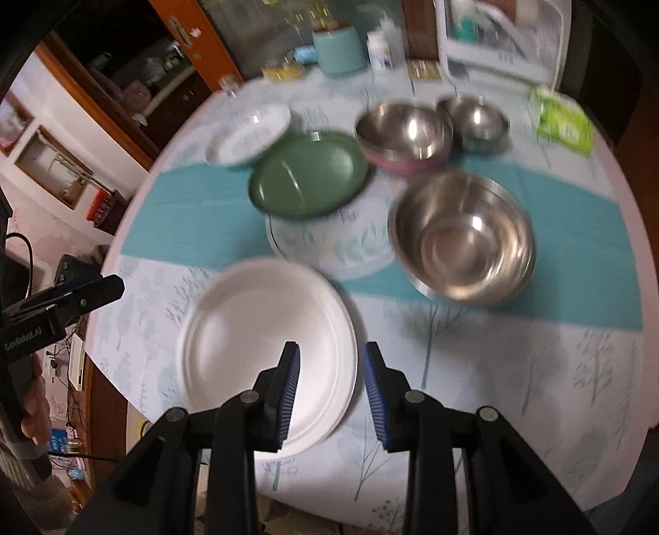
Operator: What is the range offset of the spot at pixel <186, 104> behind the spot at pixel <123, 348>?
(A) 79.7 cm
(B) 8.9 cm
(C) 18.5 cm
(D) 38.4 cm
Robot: A
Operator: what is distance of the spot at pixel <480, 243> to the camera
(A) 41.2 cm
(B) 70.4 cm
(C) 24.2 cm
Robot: C
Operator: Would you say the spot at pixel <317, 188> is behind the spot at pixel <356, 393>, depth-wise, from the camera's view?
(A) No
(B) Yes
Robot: B
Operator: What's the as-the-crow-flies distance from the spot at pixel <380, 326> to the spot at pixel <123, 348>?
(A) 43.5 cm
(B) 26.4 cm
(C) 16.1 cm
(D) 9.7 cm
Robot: A
